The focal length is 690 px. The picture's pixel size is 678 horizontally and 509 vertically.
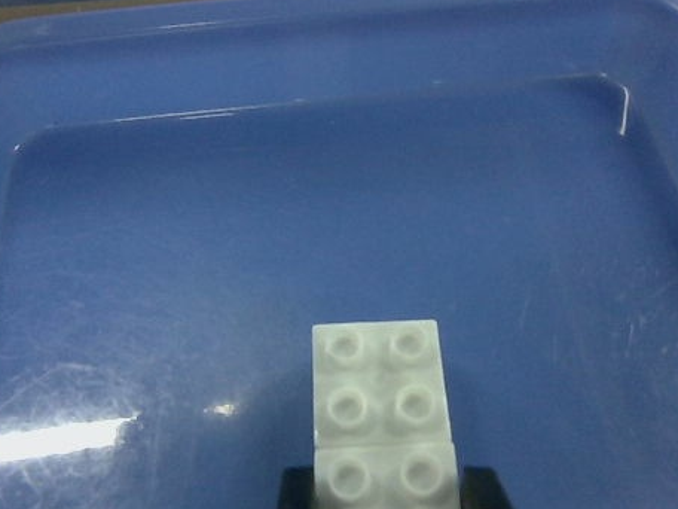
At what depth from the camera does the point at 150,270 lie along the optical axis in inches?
8.27

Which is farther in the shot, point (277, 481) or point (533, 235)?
point (533, 235)

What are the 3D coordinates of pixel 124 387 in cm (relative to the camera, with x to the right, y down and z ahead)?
(-5.9, 3.7, 18.9)

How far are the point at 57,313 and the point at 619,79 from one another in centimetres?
20.4

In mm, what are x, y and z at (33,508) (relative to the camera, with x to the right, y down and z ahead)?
(-76, 63, 172)

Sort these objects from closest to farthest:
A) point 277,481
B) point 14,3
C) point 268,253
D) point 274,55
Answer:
point 277,481 < point 268,253 < point 274,55 < point 14,3

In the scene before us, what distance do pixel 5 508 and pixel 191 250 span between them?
0.086 m

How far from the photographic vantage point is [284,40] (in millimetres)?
232

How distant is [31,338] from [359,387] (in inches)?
3.93

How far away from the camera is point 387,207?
0.220 m

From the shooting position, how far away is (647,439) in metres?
0.175

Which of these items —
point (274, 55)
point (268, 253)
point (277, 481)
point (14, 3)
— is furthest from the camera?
point (14, 3)

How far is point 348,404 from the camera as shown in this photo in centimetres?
16.2

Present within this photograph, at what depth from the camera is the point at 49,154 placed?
0.238 m

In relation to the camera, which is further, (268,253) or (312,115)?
(312,115)

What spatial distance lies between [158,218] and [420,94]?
0.335 feet

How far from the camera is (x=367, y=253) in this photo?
210 mm

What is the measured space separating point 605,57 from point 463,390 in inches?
5.39

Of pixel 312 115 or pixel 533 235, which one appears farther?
pixel 312 115

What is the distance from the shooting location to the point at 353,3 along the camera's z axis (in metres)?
0.230

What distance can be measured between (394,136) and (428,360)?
0.097 metres

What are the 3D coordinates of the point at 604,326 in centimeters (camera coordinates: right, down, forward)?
(7.5, 2.0, 19.4)

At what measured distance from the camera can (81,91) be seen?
9.30 inches
